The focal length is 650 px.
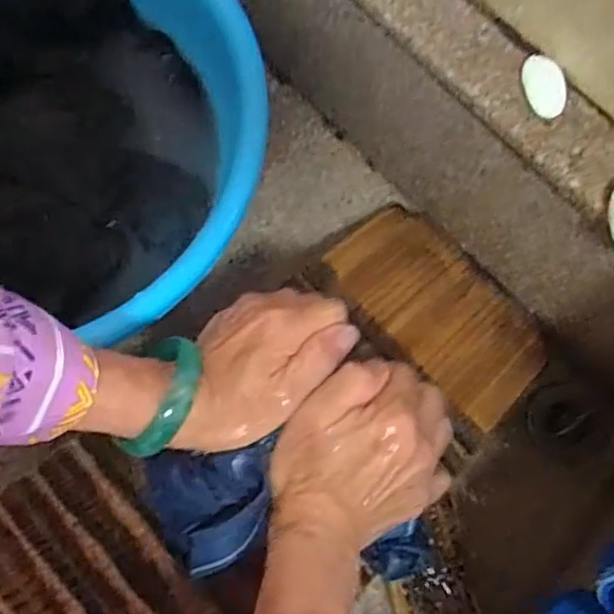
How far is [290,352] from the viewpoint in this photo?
13.06 inches

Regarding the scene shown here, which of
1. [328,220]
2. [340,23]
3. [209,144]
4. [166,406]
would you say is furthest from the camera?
[328,220]

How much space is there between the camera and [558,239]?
41.9 centimetres

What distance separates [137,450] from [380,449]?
0.394 feet

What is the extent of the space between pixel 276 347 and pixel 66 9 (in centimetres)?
32.6

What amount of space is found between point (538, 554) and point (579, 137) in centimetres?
29.7

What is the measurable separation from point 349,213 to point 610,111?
21.7cm

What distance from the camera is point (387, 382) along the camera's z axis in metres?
0.343

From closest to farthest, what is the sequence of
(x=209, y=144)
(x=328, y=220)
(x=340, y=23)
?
(x=340, y=23) < (x=209, y=144) < (x=328, y=220)

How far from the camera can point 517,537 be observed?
0.480 meters

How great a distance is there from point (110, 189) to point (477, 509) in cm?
35.7

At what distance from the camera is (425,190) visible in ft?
1.666

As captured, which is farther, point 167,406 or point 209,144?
point 209,144

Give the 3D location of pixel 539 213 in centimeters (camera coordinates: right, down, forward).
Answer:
(14.8, -5.9, 41.5)

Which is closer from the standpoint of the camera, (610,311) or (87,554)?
(87,554)

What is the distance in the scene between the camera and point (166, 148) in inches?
19.21

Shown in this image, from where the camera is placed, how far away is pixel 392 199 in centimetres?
53.7

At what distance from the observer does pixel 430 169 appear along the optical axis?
486 mm

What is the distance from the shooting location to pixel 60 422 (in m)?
0.285

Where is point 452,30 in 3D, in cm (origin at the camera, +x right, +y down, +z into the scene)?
(8.6, -16.4, 38.5)

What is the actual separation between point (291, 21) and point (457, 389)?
0.297 metres

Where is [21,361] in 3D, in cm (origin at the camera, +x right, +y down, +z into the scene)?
(-11.7, 2.3, 26.8)
